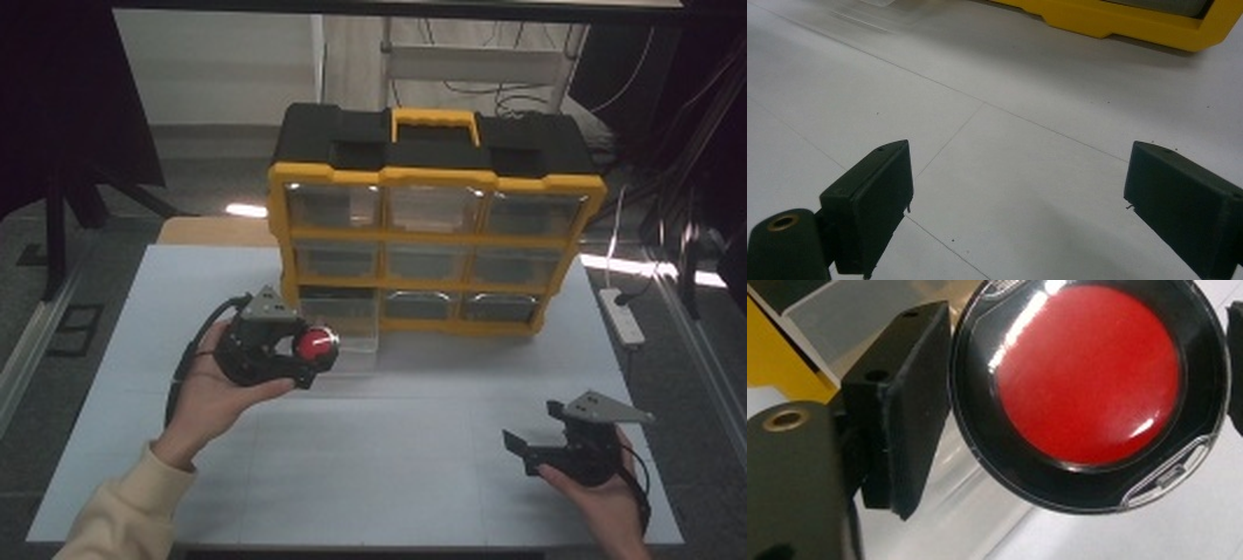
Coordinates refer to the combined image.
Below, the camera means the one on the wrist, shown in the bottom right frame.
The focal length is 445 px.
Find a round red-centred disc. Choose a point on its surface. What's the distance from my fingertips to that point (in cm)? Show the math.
Where the fingertips would meet: at (1078, 352), depth ~ 10.8 cm
Round red-centred disc: at (1088, 374), depth ~ 9.0 cm
Forward = object depth - fingertip depth = 9.0 - 10.8 = -1.8 cm
Right of the fingertips ~ 0.1 cm
Down from the fingertips ~ 0.5 cm
Distance = sqrt(forward**2 + right**2 + down**2) = sqrt((-1.8)**2 + 0.1**2 + 0.5**2) = 1.9 cm
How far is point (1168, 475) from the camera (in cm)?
8.6
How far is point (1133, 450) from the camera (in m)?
0.087
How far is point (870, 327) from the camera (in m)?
0.208
